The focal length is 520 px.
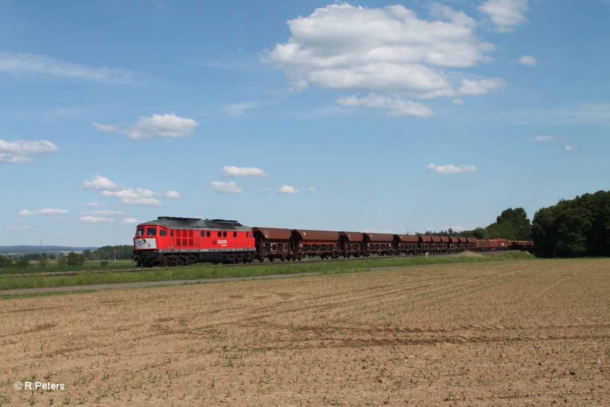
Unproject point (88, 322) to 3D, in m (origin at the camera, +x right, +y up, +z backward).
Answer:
(-6.95, -3.82, -16.66)

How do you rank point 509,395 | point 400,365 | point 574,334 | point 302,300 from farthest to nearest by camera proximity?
point 302,300, point 574,334, point 400,365, point 509,395

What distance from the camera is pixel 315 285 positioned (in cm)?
2998

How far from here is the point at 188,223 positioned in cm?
4522

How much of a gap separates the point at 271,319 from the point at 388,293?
30.9 ft

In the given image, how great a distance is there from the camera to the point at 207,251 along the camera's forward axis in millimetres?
46719

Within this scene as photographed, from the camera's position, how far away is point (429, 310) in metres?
19.4

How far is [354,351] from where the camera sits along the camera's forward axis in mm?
12508

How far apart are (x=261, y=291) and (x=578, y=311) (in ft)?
47.2

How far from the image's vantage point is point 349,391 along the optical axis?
30.4ft

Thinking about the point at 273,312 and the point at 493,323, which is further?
the point at 273,312

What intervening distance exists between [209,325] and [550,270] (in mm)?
41750

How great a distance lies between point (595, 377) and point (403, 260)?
158 feet

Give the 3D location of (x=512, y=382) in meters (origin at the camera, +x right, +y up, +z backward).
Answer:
(3.86, -3.34, -9.68)

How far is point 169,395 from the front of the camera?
9.09 metres

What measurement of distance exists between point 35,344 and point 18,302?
33.4 ft

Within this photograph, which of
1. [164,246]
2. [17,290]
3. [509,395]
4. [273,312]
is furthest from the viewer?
[164,246]

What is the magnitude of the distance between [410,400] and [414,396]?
0.71 feet

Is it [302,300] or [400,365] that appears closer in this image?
[400,365]

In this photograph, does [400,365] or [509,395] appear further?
[400,365]

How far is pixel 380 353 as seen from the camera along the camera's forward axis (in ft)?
39.9

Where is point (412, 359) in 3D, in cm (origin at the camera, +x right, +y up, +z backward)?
(239, -348, -1157)

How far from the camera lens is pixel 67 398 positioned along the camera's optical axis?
8945 millimetres
